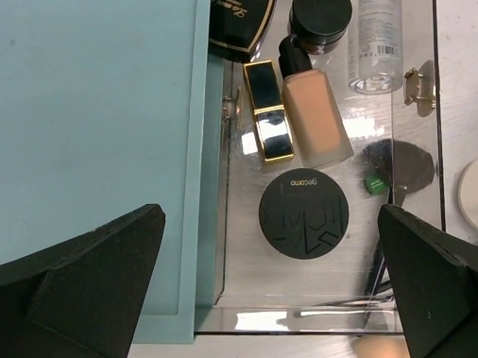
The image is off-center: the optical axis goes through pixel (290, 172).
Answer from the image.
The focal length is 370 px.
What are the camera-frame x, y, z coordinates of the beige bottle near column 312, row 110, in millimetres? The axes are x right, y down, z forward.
15, -44, 261

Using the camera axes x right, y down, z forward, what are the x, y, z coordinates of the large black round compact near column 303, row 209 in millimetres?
9, 25, 252

